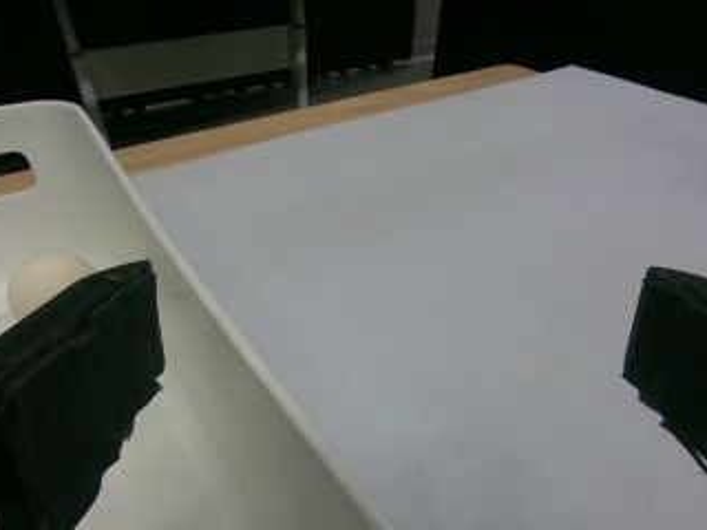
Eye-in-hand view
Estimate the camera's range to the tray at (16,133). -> 9.1 inches
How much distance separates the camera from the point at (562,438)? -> 8.0 inches
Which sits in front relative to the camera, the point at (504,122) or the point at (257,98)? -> the point at (504,122)
